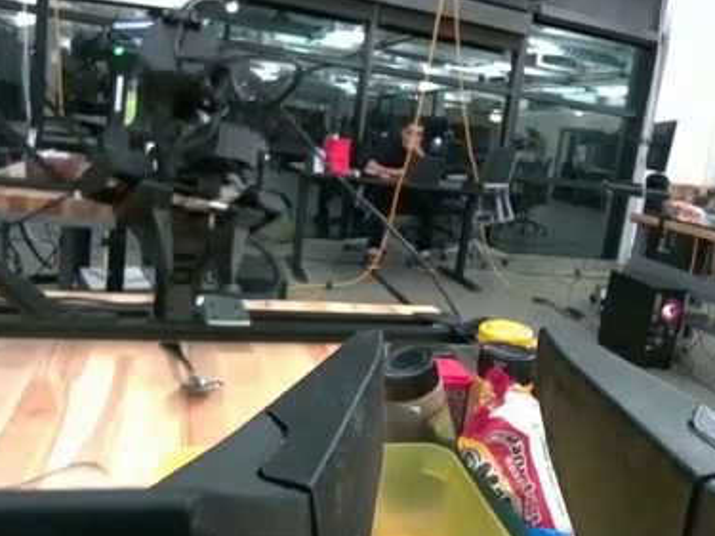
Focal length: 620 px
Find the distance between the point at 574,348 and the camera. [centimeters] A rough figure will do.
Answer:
9cm
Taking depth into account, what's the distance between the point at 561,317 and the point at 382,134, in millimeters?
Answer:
1930mm
